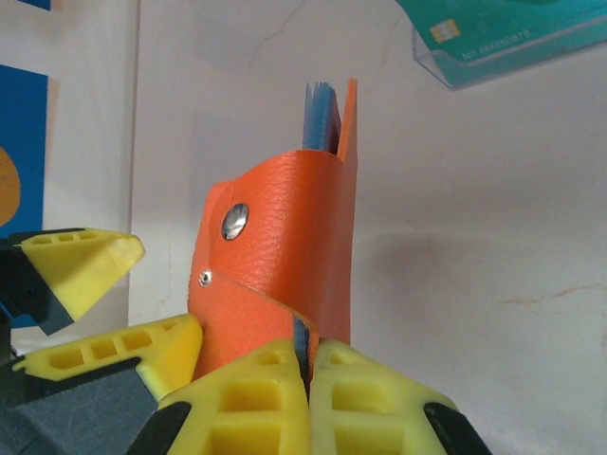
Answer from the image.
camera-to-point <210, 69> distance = 41.3 cm
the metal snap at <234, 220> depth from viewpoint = 8.5 cm
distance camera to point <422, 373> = 19.3 cm
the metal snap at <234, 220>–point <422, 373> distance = 15.4 cm
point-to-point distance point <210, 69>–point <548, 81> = 35.1 cm
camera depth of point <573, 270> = 14.3 cm
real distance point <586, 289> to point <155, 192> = 53.3 cm
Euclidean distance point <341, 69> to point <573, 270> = 17.9 cm
